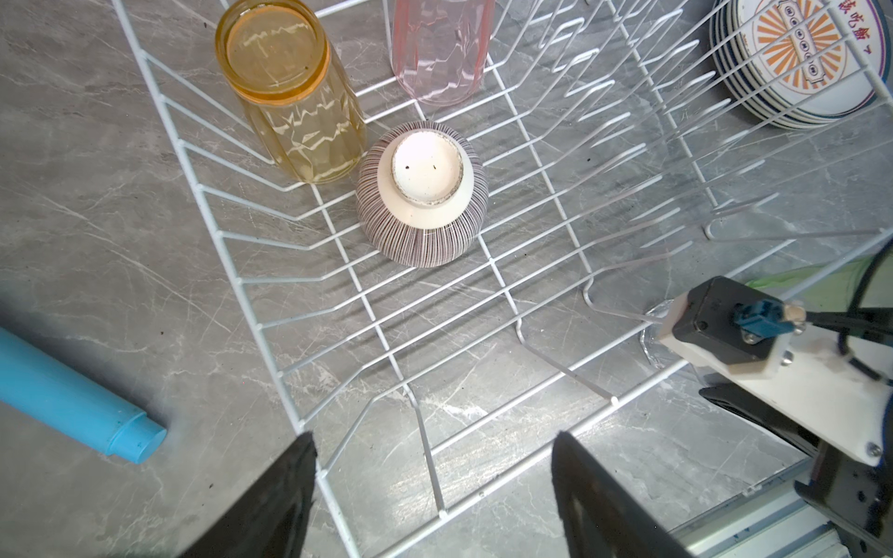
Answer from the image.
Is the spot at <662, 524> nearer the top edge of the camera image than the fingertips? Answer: no
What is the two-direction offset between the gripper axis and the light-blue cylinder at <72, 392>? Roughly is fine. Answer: 26 cm to the left / 9 cm down
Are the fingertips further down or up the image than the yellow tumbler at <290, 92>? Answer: down
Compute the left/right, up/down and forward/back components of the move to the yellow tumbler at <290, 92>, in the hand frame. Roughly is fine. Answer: 8 cm to the left / 9 cm up / 14 cm forward
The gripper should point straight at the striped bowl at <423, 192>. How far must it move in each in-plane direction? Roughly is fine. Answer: 1 cm to the left / 4 cm up
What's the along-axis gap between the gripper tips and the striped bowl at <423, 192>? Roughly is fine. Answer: 15 cm
